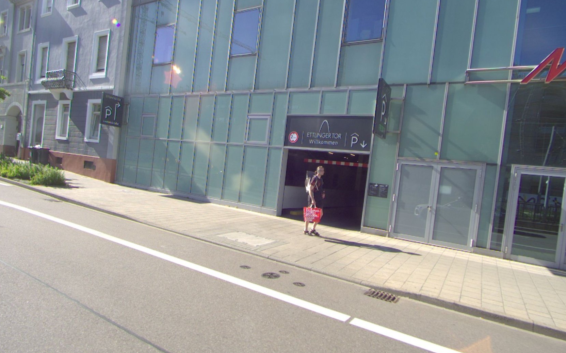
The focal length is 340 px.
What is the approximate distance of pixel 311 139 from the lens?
1199 centimetres

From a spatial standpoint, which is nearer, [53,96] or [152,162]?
[152,162]

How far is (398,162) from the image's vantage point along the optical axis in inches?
410

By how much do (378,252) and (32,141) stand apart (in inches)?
971

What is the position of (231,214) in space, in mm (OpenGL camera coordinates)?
(-1840, -1302, -11974)

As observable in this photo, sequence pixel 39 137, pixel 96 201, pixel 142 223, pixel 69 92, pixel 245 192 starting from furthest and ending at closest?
pixel 39 137, pixel 69 92, pixel 245 192, pixel 96 201, pixel 142 223

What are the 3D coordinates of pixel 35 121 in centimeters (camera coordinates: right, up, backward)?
(-1691, 359, -2289)

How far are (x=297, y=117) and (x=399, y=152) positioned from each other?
3833 millimetres

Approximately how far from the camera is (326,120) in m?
11.8

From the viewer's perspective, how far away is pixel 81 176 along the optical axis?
18909mm

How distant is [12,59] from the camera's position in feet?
82.6

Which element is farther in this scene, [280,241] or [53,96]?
[53,96]

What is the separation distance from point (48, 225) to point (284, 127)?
7.97 m

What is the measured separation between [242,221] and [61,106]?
1710 cm

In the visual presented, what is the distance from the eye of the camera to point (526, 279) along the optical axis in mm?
7058

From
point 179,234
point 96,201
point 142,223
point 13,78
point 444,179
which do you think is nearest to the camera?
point 179,234

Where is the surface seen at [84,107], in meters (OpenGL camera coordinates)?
(-11.46, 3.81, -19.42)

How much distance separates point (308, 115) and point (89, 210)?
7767 millimetres

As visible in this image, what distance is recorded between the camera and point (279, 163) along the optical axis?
12669 millimetres

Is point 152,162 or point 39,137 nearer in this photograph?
point 152,162

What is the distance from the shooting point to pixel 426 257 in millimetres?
8245

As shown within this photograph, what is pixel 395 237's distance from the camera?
10.3 m

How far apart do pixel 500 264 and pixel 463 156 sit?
115 inches
